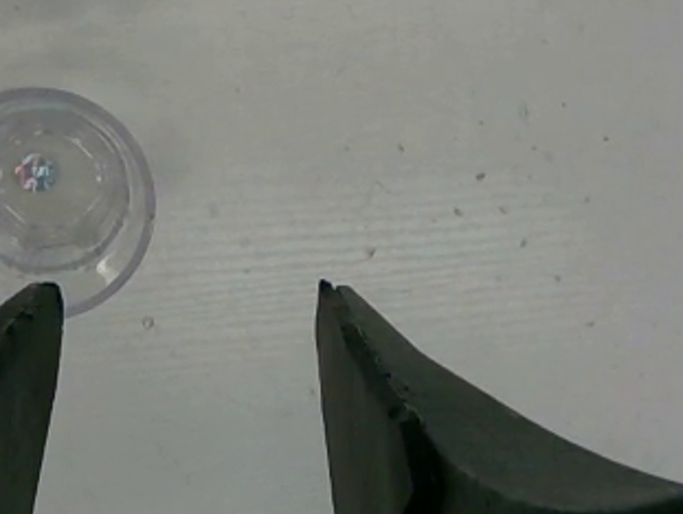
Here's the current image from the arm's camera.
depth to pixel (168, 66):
29.1 centimetres.
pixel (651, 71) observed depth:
33.9 centimetres.
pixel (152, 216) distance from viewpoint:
29.9 centimetres.
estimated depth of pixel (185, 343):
31.2 centimetres.
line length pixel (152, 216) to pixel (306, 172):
5.8 centimetres.
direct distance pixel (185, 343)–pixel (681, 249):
19.9 centimetres.
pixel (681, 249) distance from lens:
35.8 centimetres.
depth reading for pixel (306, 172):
31.1 centimetres.
